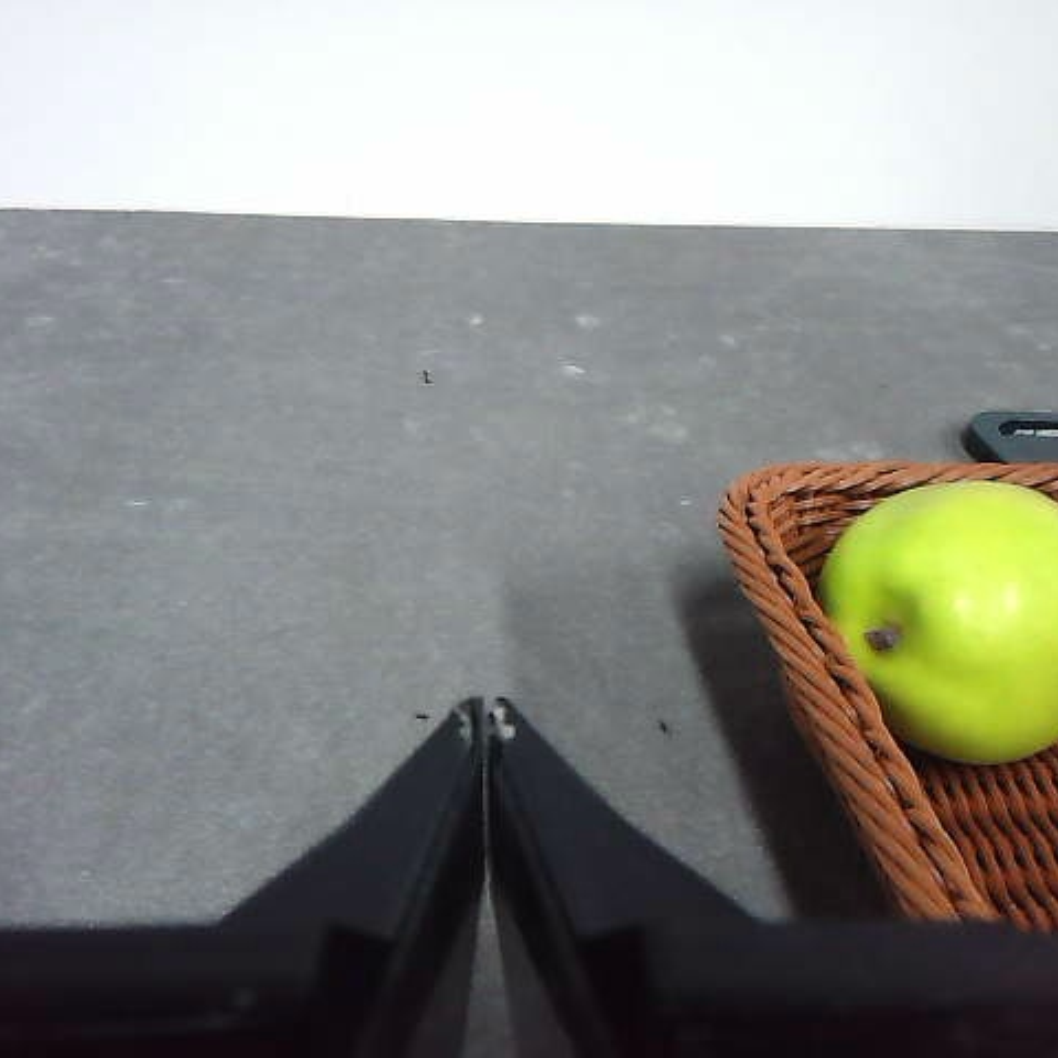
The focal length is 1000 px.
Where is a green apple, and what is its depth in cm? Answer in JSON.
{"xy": [970, 596], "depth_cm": 24.0}
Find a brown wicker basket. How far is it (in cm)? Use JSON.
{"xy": [1054, 838], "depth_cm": 25.7}
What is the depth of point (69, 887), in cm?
24.8
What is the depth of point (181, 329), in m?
0.553
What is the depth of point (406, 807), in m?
0.099
